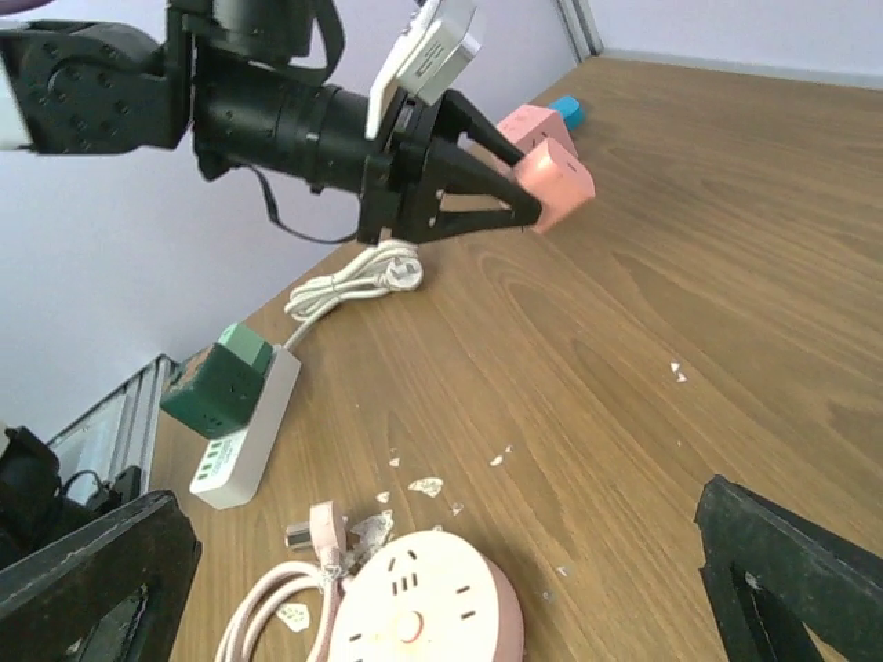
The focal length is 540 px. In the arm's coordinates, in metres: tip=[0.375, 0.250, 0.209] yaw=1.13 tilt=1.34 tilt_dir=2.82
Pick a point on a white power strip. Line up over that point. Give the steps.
White power strip: at (228, 476)
Going straight down, the gripper lands: below the picture
Error right in the picture ≈ -0.288 m
Error up in the picture ≈ 0.203 m
Picture right, in the arm's axes = (cos(yaw), sin(yaw)) = (cos(1.13), sin(1.13)) = (0.427, 0.904)
Picture up, in the arm's axes = (-sin(yaw), cos(yaw)) = (-0.904, 0.427)
Move = error right * picture right + error up * picture up = -0.288 * (0.427, 0.904) + 0.203 * (-0.904, 0.427) = (-0.306, -0.174) m
Target = tip + move = (0.375, 0.250) + (-0.306, -0.174) = (0.069, 0.076) m
Length of the move = sqrt((-0.306)^2 + (-0.174)^2) = 0.352 m
Lined up to begin with (within 0.02 m)? 0.352 >= 0.02, so no
